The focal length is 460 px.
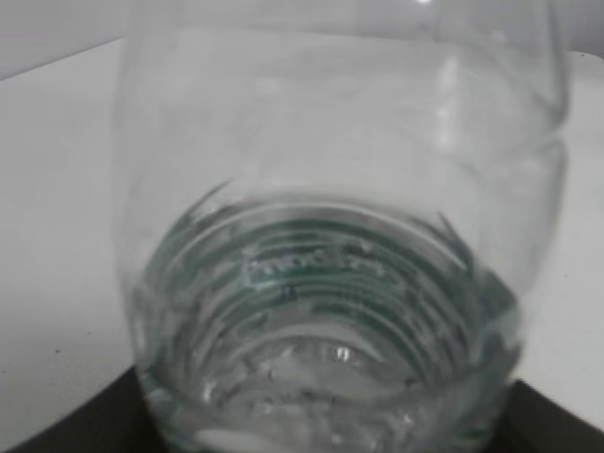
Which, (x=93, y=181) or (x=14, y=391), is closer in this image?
(x=14, y=391)

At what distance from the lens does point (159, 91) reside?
0.413m

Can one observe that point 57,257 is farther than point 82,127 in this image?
No

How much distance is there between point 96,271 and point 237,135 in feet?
0.549

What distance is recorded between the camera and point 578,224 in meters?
0.263

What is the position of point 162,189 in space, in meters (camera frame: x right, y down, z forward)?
(-0.085, -0.013, 0.283)

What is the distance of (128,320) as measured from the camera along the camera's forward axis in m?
0.187

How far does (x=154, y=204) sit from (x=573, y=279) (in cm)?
22.2

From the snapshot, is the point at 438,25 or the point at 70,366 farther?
the point at 438,25

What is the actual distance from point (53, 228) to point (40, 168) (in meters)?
0.075

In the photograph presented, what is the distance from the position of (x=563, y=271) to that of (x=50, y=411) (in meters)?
0.226

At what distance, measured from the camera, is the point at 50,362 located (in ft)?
0.561

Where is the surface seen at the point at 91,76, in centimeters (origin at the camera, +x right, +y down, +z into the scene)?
(-20.6, -13.1, 45.7)

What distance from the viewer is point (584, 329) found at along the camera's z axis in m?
0.196

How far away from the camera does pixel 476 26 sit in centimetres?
62.2

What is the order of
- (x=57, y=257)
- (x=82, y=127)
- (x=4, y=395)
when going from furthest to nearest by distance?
(x=82, y=127)
(x=57, y=257)
(x=4, y=395)

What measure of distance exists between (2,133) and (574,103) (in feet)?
1.578

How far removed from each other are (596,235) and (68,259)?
273mm

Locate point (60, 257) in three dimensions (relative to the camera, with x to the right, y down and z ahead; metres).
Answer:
(-0.115, 0.022, 0.223)

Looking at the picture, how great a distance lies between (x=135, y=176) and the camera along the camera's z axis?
29.4cm

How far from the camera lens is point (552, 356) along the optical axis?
18.4 centimetres

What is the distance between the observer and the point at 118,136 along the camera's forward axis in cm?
34.9

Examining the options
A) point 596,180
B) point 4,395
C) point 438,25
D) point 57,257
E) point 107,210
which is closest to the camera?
point 4,395
